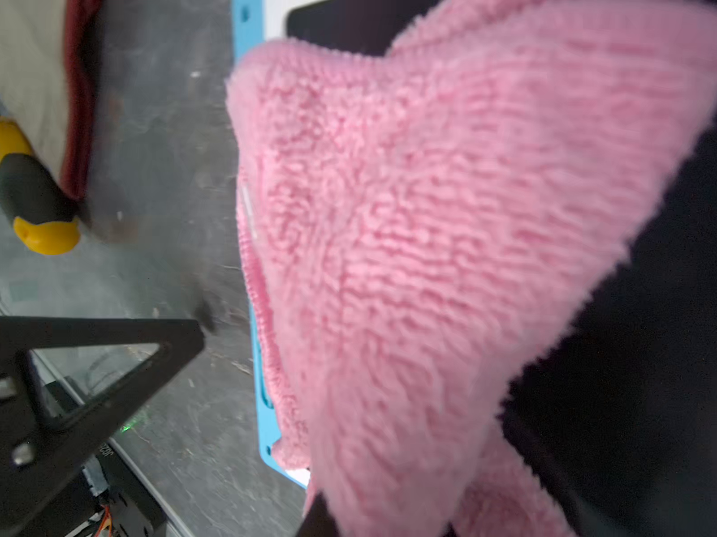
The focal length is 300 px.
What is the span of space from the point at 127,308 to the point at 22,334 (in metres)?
0.109

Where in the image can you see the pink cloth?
[418,233]

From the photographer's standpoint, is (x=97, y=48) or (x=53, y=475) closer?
(x=53, y=475)

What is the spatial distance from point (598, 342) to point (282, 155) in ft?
0.288

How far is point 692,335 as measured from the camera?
62 mm

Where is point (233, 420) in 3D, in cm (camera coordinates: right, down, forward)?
(-6.8, 7.8, 17.0)

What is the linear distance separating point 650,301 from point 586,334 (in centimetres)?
1.5

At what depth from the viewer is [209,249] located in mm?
151

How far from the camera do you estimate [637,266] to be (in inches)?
2.57

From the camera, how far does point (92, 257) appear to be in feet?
0.740

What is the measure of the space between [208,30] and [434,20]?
107 mm

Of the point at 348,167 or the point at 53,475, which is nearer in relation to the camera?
the point at 348,167

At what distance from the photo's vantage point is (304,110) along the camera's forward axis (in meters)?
0.066

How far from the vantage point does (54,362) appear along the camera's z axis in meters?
0.323

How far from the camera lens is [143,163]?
168 millimetres

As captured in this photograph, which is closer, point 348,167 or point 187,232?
point 348,167

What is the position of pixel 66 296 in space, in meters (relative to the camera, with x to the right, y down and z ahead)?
(-0.245, 0.021, 0.268)

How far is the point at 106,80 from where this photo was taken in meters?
0.172
